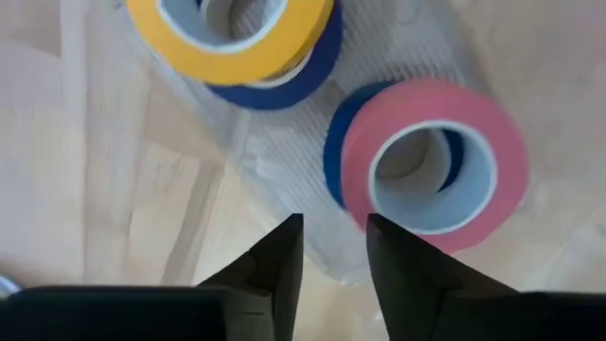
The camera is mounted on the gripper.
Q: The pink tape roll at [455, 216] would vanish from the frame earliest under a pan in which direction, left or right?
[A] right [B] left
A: B
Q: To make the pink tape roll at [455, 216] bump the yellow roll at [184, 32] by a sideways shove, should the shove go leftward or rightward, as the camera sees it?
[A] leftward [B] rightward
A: A
